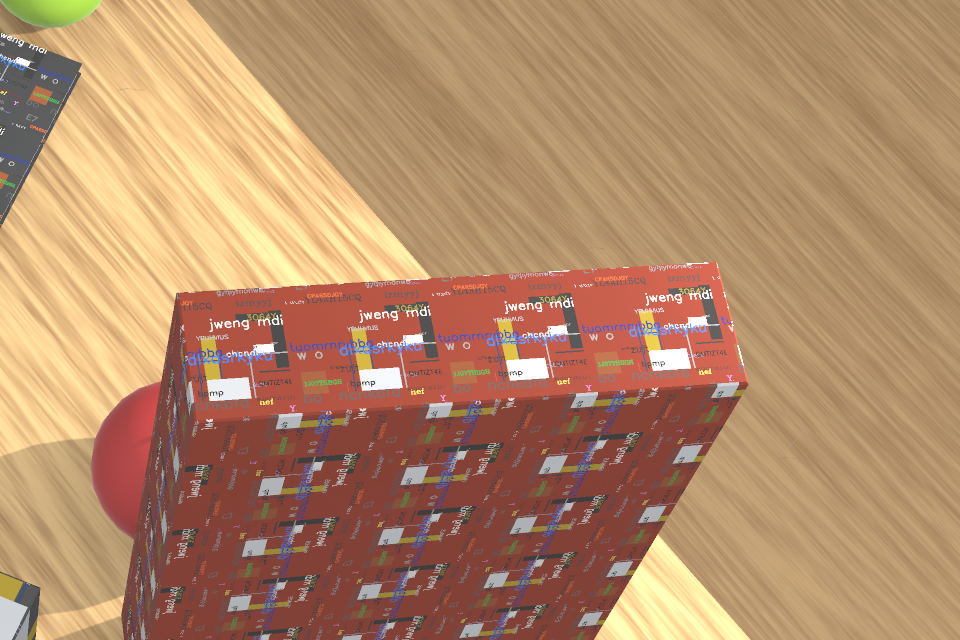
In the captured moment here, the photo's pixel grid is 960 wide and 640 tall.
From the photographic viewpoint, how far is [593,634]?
1.051m

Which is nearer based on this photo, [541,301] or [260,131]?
[541,301]

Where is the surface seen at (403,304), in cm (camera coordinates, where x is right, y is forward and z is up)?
(-2.7, 84.5, 0.5)

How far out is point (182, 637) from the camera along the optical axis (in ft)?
3.183

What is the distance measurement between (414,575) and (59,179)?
33.0 centimetres

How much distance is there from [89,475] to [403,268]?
7.54 inches

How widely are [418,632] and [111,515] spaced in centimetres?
15.0

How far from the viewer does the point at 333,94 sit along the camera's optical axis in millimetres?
2386

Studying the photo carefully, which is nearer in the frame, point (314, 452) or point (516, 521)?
point (314, 452)

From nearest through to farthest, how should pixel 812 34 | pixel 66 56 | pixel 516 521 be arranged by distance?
pixel 516 521 < pixel 66 56 < pixel 812 34

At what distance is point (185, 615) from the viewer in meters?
0.951

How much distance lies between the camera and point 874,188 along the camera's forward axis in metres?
2.458

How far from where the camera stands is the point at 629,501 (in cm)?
93.0

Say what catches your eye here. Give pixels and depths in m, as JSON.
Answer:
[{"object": "box", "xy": [424, 453], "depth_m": 0.860}]

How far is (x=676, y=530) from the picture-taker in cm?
221.7

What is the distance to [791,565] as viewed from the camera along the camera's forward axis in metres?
2.222

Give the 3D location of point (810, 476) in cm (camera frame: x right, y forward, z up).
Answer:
(31.1, 227.3, -14.7)

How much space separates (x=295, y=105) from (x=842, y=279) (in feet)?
1.858
